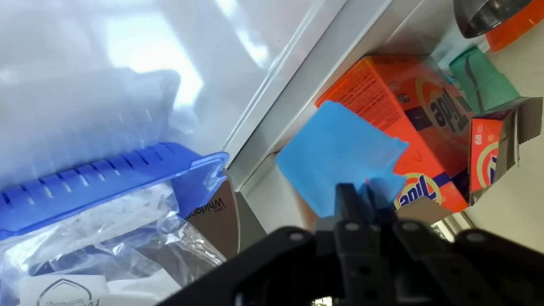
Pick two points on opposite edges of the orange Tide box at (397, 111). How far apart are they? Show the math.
True span ≈ 20.8 cm
Opposite edges: (358, 61), (467, 201)
Span in the image = √((467 - 358)² + (201 - 61)²) = 177 px
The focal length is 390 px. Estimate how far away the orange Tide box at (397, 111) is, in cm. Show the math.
Distance = focal length · true span / span in the image = 390 · 20.8 / 177 = 45.8 cm
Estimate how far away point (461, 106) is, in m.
0.593
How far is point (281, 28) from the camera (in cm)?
31.8
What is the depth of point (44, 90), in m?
0.233
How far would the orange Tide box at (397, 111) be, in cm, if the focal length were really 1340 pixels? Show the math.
Distance = focal length · true span / span in the image = 1340 · 20.8 / 177 = 157.5 cm
